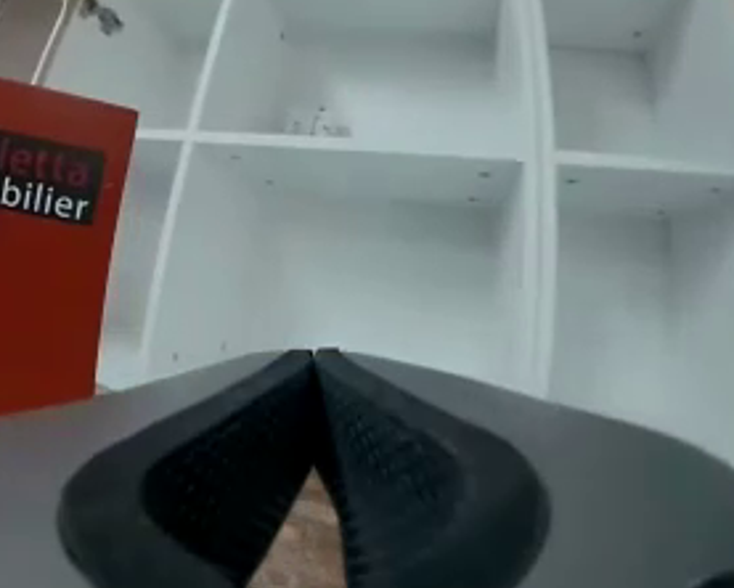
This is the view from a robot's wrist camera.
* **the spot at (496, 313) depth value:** 563 millimetres
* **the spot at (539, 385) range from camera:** 363 millimetres
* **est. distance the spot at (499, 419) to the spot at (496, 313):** 505 millimetres
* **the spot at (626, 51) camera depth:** 561 millimetres
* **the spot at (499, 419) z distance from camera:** 81 millimetres
